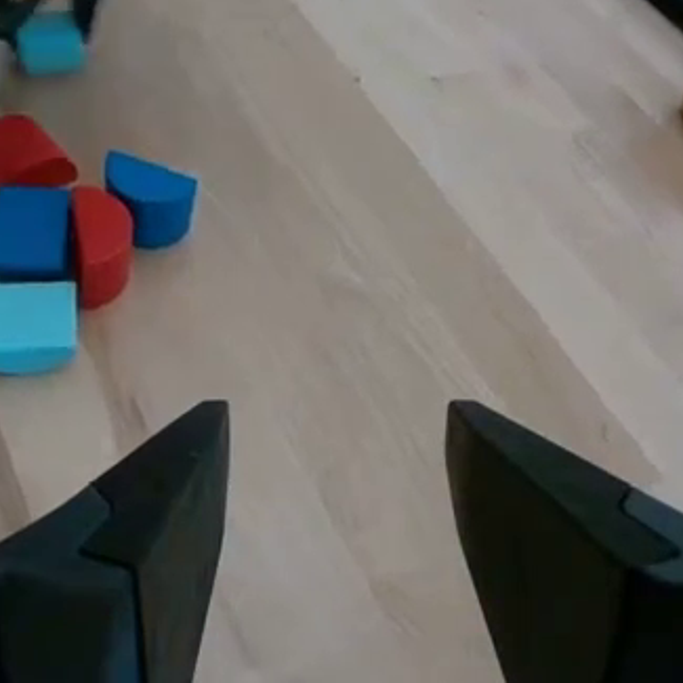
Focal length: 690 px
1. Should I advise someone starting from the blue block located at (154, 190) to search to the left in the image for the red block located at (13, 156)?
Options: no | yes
yes
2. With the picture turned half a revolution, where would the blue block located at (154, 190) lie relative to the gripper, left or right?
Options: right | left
right
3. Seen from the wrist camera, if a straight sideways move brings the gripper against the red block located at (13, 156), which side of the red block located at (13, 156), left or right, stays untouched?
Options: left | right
left
